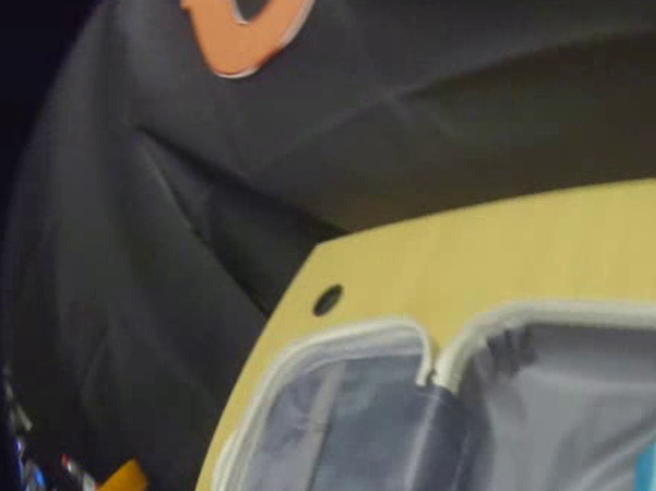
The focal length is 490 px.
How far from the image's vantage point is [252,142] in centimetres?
63.1

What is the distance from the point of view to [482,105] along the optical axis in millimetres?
555

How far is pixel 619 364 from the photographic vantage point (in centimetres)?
25.2

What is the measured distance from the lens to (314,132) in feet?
2.021

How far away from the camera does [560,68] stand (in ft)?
1.573

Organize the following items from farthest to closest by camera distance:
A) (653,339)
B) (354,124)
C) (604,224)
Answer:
(354,124)
(604,224)
(653,339)

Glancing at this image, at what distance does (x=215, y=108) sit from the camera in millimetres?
603

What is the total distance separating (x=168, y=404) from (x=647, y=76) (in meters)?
1.009

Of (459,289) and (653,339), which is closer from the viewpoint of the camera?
(653,339)

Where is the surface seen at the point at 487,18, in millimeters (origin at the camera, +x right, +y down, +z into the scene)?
(138, -298, 481)

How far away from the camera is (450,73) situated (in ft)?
1.775

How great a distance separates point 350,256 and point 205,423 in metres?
0.595

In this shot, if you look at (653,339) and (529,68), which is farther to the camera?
(529,68)

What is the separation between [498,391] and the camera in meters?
0.291

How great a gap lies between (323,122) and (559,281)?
14.37 inches

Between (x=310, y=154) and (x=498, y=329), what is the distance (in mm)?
429

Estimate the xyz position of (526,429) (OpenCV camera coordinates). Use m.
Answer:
(0.125, 0.135, 0.274)

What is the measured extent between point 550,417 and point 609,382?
48 mm

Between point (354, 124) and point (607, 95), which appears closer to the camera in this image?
point (607, 95)

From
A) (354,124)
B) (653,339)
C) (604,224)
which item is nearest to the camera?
(653,339)

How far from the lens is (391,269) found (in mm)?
606

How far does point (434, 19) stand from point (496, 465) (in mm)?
516

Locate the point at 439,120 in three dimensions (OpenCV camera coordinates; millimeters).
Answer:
(123, -179, 587)
